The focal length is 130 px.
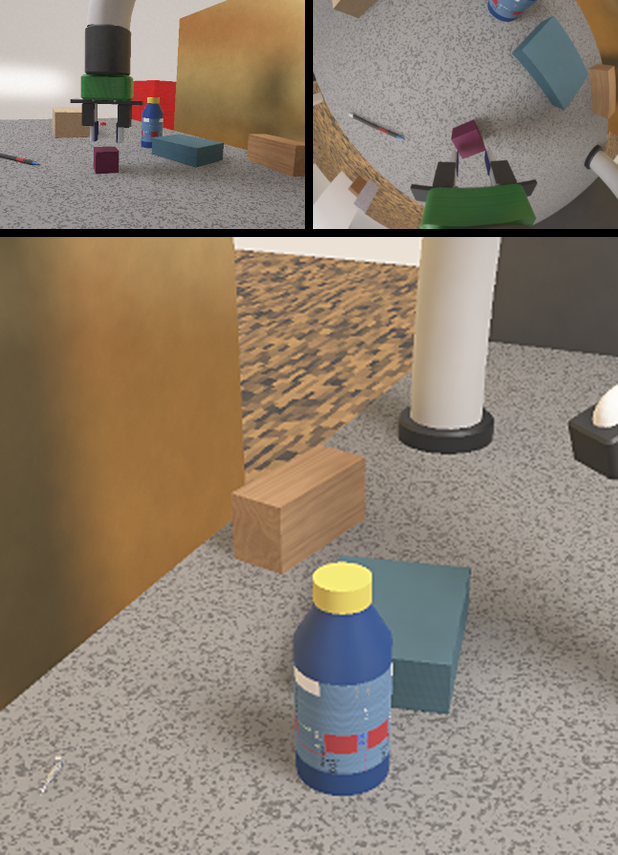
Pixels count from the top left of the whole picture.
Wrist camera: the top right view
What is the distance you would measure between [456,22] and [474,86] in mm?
100

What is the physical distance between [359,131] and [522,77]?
0.325 metres

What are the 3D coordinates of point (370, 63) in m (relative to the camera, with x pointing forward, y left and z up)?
(0.157, 0.159, 0.086)

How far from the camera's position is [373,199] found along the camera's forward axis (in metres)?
1.603

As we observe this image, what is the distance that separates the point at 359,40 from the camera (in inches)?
5.50

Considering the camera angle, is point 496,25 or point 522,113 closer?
point 496,25

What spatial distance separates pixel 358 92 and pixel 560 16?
1.331 feet

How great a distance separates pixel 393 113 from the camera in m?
0.187

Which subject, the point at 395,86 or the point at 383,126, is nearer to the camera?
the point at 395,86

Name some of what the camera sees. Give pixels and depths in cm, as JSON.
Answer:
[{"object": "pen", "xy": [375, 126], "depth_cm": 18.6}, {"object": "box", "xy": [552, 61], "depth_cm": 13.2}, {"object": "block", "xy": [467, 139], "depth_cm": 16.5}]

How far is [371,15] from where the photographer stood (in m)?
0.126

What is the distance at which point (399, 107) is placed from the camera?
0.184 metres

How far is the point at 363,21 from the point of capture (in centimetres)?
12.8

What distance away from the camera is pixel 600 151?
8.61 inches

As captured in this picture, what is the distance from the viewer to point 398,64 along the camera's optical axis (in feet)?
0.531

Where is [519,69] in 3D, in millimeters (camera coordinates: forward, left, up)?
(171, -81, 68)

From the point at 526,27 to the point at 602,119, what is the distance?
351 millimetres

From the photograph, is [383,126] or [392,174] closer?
[383,126]
